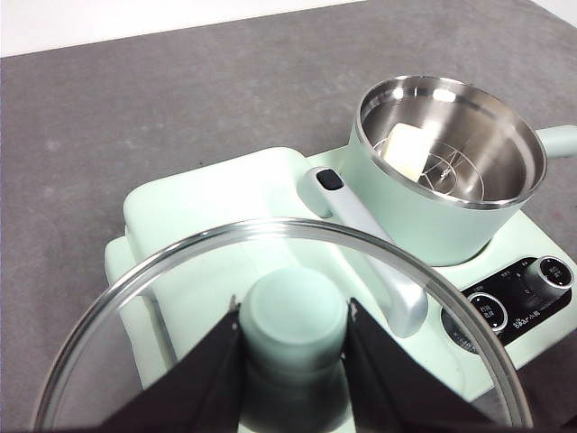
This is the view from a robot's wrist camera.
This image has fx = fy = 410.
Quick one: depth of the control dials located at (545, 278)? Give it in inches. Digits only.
13.5
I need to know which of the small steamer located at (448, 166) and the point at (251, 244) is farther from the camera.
small steamer located at (448, 166)
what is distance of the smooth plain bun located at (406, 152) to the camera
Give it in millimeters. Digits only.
350
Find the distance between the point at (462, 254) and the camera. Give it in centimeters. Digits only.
35.0
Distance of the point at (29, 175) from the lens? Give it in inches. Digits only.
17.1
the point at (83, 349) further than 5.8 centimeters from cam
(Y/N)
Y.
